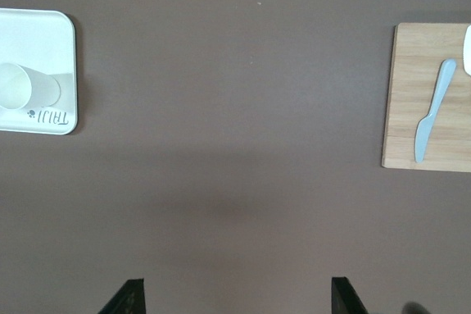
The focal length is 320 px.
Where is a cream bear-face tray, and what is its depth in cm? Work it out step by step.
Pixel: (36, 76)
Endpoints: (36, 10), (36, 132)
Apparent span = 132 - 10 = 122 px
True span ≈ 22.0 cm
Depth = focal length · true span / apparent span = 320 · 22.0 / 122 = 57.7 cm
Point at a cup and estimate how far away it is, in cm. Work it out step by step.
Pixel: (21, 86)
Endpoints: (27, 68), (27, 107)
Apparent span = 107 - 68 = 39 px
True span ≈ 6.3 cm
Depth = focal length · true span / apparent span = 320 · 6.3 / 39 = 51.7 cm
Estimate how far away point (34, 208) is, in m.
0.64
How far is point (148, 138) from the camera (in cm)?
59.3
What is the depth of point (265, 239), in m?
0.60
